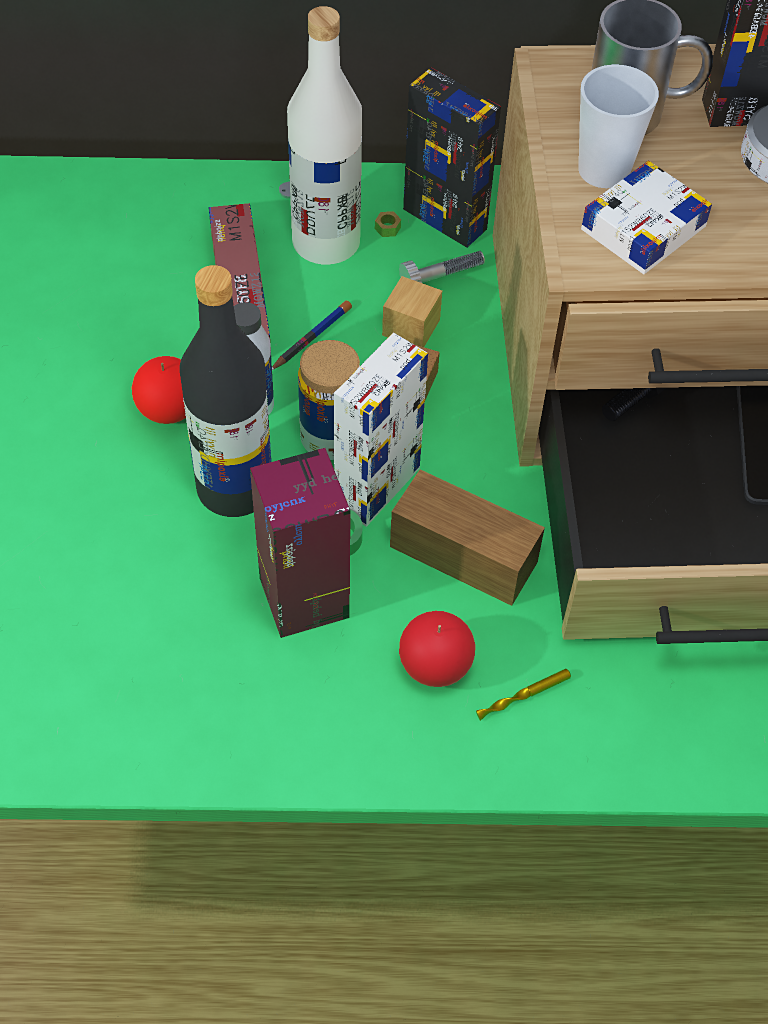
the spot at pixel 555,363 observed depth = 141 cm.
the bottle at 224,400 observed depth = 132 cm.
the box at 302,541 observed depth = 128 cm.
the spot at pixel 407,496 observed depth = 142 cm.
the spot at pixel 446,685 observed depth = 135 cm.
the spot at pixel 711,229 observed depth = 134 cm.
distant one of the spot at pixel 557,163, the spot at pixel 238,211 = The spot at pixel 238,211.
